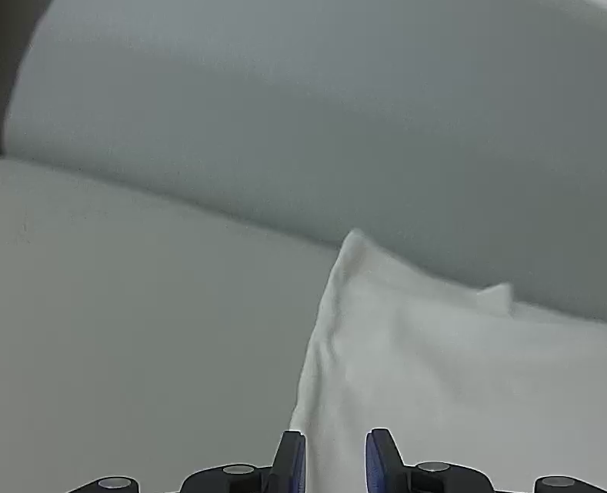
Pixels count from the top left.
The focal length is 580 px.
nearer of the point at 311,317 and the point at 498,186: the point at 311,317
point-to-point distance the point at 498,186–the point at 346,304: 15.9 centimeters
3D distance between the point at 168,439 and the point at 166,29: 34.2 centimeters
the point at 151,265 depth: 36.0 centimeters
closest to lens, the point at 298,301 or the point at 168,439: the point at 168,439
